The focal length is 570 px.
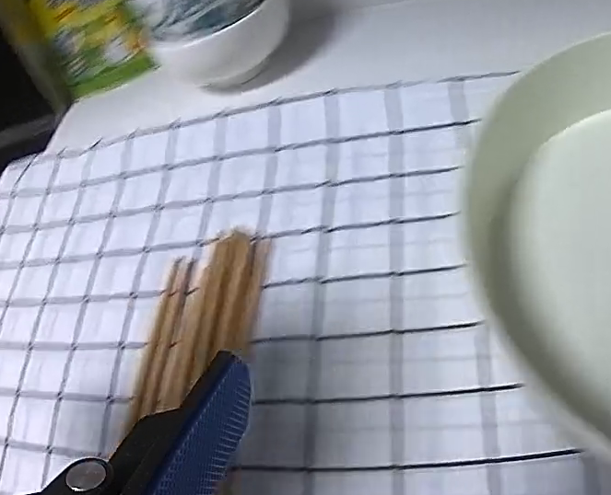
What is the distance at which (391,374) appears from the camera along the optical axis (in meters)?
0.30

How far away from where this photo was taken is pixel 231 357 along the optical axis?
11.5cm

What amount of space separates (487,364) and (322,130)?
0.22m

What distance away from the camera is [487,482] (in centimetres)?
24.9

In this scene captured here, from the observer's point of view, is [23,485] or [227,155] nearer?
[23,485]

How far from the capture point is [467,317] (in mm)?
304

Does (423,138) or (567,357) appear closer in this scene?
(567,357)

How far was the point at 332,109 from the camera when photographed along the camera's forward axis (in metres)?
0.42

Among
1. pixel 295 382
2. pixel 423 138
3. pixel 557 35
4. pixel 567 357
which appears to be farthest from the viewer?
pixel 557 35

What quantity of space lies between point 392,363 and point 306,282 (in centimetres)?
8.0

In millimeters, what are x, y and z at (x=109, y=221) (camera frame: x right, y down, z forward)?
(-163, -20, 449)

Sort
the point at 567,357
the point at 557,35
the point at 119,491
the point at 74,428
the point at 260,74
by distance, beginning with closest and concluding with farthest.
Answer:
the point at 119,491, the point at 567,357, the point at 74,428, the point at 557,35, the point at 260,74

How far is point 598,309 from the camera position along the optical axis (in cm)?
25.6

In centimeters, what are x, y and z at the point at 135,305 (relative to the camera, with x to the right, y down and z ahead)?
(-12.1, 4.0, 38.9)

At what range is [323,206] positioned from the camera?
1.261 feet

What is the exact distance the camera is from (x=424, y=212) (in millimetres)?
356

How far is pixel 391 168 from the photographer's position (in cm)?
38.5

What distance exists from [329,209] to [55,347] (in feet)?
0.75

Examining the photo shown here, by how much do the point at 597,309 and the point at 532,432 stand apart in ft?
0.23

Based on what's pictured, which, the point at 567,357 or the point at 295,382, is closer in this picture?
the point at 567,357

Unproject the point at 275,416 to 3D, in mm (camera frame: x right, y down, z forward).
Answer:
(-19, 93, 308)

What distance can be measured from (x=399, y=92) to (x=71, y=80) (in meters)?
0.40

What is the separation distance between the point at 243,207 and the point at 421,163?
0.427 ft
